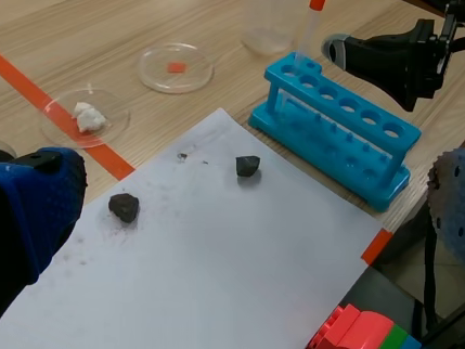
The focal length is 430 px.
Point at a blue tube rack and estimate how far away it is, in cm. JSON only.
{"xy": [306, 119], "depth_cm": 43.9}
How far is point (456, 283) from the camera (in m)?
1.102
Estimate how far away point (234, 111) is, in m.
0.469
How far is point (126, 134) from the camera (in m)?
0.432
